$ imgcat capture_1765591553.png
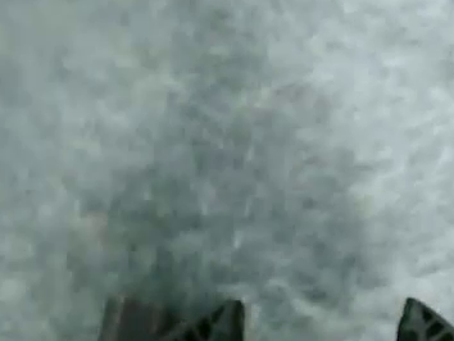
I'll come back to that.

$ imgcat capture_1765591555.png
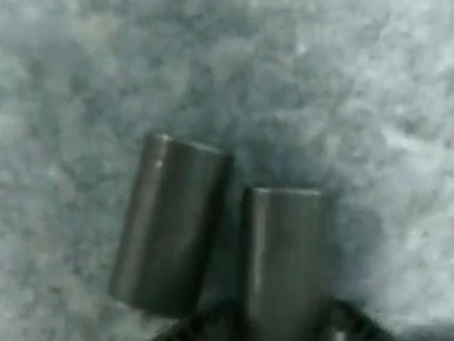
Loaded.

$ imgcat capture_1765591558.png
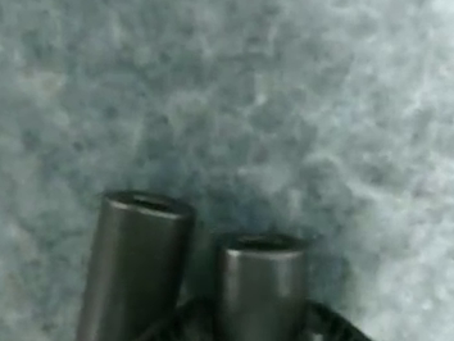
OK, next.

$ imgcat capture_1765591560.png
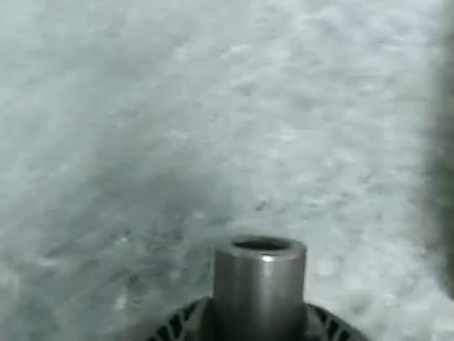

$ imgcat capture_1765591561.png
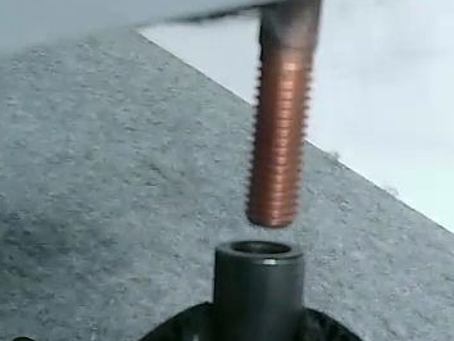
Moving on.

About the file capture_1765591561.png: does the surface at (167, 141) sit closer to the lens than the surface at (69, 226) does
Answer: no
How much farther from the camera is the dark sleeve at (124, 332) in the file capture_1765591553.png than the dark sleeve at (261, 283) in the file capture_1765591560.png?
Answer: 4 cm
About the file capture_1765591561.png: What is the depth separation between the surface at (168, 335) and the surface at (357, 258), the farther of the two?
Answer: 29 cm
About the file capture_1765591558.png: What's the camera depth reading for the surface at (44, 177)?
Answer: 12 cm
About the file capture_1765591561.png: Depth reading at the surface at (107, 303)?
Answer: 30 cm
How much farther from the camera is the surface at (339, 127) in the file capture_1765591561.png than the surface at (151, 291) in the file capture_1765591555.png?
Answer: 41 cm
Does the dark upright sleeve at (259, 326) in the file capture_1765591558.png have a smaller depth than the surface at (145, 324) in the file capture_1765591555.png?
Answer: yes
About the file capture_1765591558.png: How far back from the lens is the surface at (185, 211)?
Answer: 11 cm
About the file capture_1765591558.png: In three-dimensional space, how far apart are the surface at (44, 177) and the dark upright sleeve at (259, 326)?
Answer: 5 cm
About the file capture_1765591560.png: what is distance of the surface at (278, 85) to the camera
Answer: 24 cm
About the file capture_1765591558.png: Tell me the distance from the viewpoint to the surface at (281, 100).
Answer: 11 cm
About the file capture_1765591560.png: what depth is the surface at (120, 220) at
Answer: 23 cm
